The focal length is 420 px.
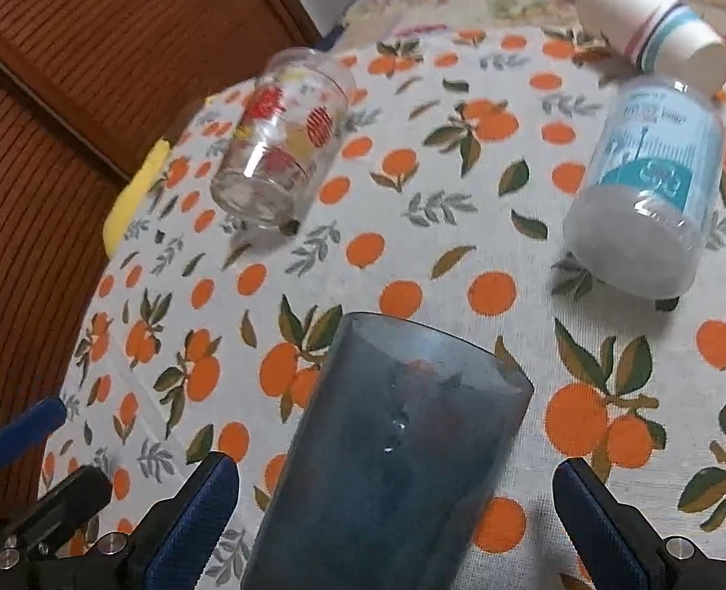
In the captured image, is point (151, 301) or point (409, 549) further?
point (151, 301)

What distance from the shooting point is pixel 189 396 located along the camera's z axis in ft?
0.72

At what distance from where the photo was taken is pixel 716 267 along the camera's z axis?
134mm

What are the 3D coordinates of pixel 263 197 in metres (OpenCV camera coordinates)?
(-0.057, -0.056, 0.229)

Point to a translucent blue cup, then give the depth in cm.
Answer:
[387, 483], 9.6 cm

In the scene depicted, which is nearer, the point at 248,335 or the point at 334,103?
the point at 248,335

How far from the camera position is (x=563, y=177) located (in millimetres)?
187

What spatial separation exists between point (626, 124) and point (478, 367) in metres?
0.11

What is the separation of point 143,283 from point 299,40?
1.14 metres

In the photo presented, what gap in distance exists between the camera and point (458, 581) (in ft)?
0.41

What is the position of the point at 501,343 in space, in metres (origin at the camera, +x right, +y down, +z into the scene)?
(0.056, 0.019, 0.162)

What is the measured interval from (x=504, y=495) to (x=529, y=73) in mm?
250

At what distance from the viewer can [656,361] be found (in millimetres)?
131

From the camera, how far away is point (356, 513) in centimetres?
9.5

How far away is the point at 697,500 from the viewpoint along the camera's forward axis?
0.329 ft

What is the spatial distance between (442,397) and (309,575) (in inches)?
2.34

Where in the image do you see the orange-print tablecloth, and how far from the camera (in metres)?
(646, 435), 0.121 metres

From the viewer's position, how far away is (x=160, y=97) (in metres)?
0.75

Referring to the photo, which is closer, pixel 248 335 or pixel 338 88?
pixel 248 335
